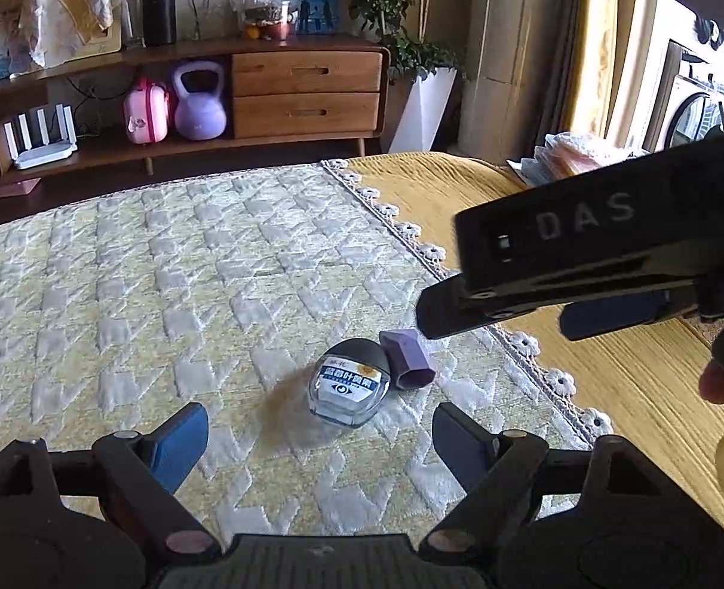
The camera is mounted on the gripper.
**Question:** How far back from the point at (205, 507) is the point at (165, 52) along the optical axis?
**Answer:** My estimate is 104.6 centimetres.

**Question:** Find which of the point at (12, 248) and the point at (452, 485) lies farther from the camera.
**Answer:** The point at (12, 248), I'd say.

**Question:** how far the point at (522, 250) from the point at (165, 52)
**Answer:** ~152.4 centimetres

**Question:** Let me know the depth of the point at (534, 430).
**Answer:** Somewhere near 21.8 centimetres.

**Question:** Who is nearer to the camera, the point at (292, 467) or the point at (522, 250)?
**Answer:** The point at (522, 250) sits closer.

**Question:** Estimate the distance that separates the point at (205, 507) and the point at (452, 485).
**Answer:** Approximately 11.0 centimetres.

